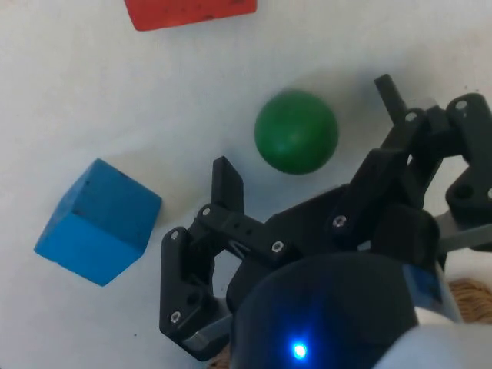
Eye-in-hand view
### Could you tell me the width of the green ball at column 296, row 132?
4.3 cm

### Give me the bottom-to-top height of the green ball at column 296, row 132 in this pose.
4.3 cm

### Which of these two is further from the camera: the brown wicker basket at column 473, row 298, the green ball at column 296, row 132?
The brown wicker basket

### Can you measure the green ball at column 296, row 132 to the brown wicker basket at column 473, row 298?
20.3 cm

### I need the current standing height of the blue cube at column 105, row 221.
5.0 cm

